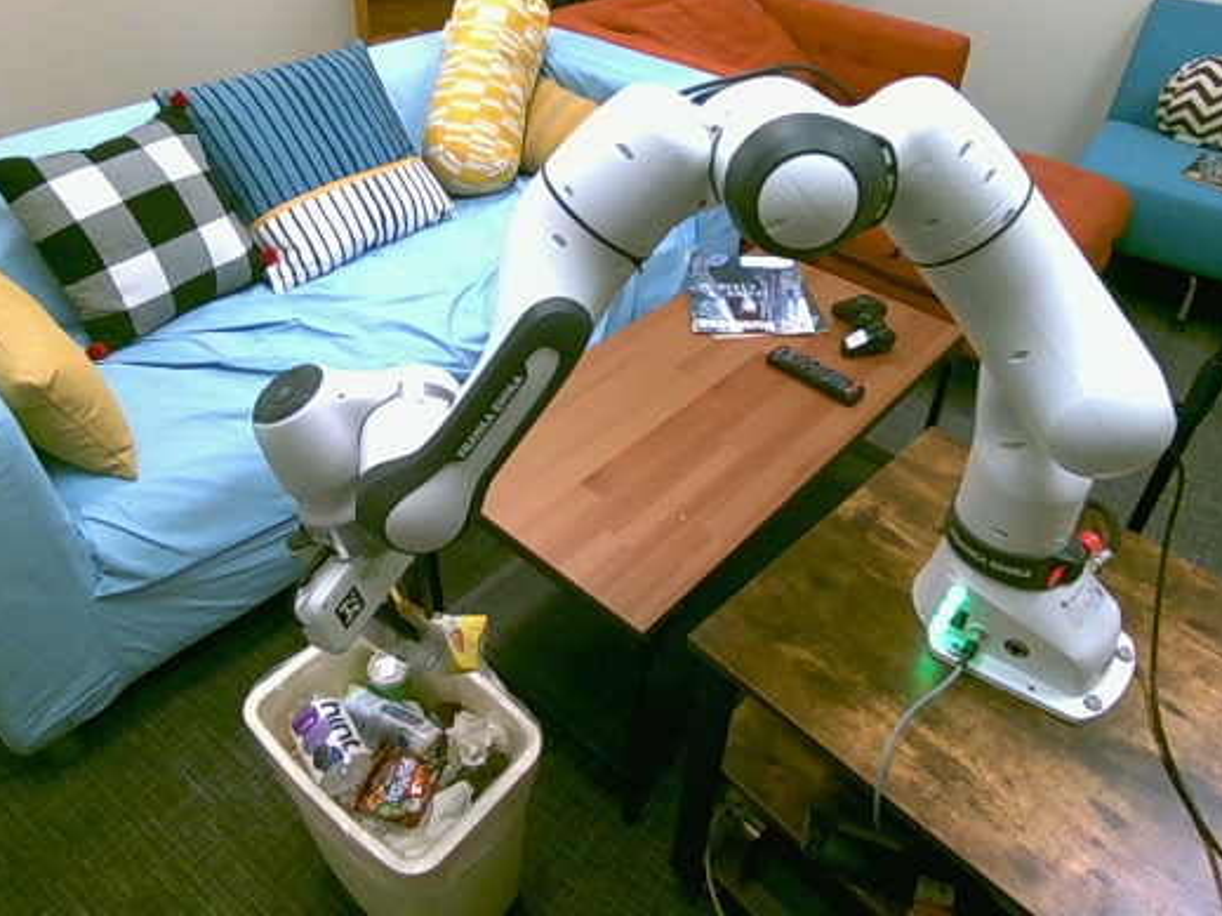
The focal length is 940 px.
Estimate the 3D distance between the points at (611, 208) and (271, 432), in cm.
33.7
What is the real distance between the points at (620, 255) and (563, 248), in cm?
4.5
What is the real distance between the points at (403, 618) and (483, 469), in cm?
30.4
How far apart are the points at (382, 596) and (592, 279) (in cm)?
40.9
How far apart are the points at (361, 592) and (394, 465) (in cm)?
21.5
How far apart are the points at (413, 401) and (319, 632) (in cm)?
24.1
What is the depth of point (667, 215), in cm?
71.8
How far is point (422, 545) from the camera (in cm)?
75.3
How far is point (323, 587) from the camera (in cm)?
84.9
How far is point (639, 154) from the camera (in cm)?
68.9
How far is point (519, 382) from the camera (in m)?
0.714
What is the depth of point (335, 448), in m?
0.794
